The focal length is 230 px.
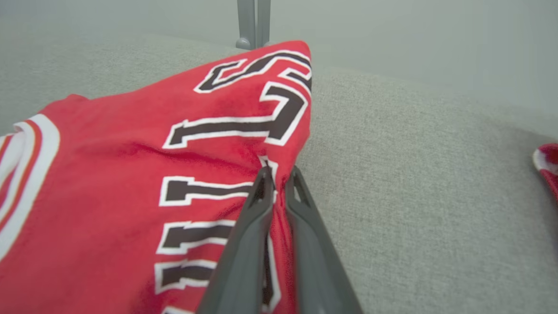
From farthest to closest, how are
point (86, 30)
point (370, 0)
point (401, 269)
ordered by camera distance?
point (370, 0), point (86, 30), point (401, 269)

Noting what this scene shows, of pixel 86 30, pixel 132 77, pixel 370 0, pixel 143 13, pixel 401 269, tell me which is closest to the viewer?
pixel 401 269

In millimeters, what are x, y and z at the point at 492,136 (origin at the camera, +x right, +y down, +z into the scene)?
(205, -19, 224)

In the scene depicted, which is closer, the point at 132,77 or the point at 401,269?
the point at 401,269

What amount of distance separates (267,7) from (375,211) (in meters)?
0.530

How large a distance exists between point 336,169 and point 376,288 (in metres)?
0.080

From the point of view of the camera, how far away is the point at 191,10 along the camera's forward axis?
0.562 metres

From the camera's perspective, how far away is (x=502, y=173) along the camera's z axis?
19.3cm

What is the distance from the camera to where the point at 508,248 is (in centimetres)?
15.2

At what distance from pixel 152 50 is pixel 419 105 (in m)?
0.311

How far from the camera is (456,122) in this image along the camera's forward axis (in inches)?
9.15

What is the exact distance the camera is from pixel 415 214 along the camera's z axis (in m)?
0.160

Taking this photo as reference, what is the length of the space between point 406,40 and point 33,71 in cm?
62.4

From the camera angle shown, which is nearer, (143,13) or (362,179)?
(362,179)

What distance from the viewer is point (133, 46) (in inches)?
10.77

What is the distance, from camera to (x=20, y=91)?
20.3 centimetres

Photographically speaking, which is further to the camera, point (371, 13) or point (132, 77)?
point (371, 13)

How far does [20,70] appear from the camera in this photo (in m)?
0.224

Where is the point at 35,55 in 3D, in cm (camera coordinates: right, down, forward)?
(-28.5, -11.8, 24.5)

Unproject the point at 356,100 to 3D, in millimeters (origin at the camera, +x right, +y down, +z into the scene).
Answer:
(80, -58, 240)

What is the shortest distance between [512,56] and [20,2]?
136.0 centimetres

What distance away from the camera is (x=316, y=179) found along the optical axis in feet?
0.554

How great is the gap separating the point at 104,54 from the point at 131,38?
51 millimetres
